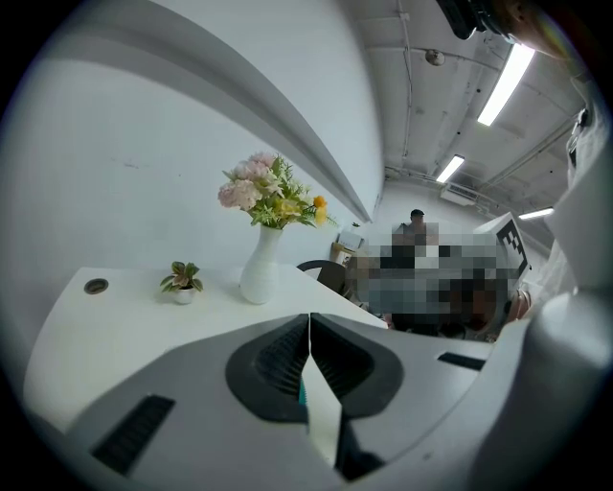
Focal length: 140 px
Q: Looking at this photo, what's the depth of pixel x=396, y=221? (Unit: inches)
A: Roughly 162.0 in from the viewpoint.
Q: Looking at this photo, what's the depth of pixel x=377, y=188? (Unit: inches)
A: Roughly 132.8 in from the viewpoint.
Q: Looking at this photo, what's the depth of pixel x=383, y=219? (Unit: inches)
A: Roughly 169.9 in from the viewpoint.
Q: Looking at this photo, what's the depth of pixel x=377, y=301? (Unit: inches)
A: Roughly 4.2 in from the viewpoint.
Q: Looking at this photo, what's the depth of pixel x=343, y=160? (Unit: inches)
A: Roughly 43.9 in from the viewpoint.
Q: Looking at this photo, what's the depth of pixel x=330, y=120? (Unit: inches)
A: Roughly 29.7 in from the viewpoint.
